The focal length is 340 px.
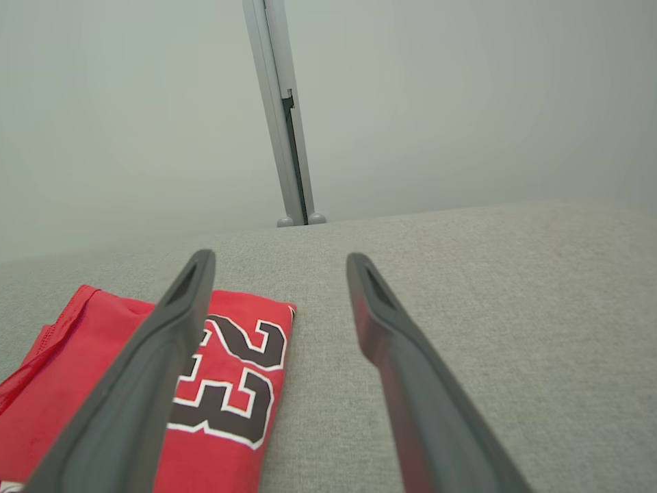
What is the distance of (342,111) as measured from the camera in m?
0.627

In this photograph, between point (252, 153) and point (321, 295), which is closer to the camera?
point (321, 295)

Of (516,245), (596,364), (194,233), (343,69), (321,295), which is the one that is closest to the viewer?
(596,364)

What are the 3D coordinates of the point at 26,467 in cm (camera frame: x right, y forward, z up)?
(-17.5, 16.6, -13.0)

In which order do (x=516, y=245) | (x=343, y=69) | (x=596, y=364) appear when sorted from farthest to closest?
(x=343, y=69), (x=516, y=245), (x=596, y=364)

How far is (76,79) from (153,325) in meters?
0.778

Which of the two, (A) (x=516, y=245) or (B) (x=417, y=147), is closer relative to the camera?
(A) (x=516, y=245)

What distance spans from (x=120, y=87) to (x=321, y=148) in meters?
0.417

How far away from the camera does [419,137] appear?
2.125ft

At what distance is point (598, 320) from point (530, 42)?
0.509 m

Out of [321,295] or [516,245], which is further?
[516,245]

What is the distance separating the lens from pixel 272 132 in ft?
2.127

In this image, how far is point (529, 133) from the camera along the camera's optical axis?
63.7 cm

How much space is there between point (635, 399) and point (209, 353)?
24.8 centimetres

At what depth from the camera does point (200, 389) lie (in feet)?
0.597

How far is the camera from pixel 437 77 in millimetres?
594

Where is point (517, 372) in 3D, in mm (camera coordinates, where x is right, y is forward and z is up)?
(117, 222, -79)

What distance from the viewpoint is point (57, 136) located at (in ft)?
2.120

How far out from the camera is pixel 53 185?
0.705m

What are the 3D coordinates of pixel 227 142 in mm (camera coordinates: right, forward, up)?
(-206, 655, 213)

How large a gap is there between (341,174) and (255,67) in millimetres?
259

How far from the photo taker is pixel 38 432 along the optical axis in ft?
0.586

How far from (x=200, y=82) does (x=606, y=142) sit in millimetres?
747
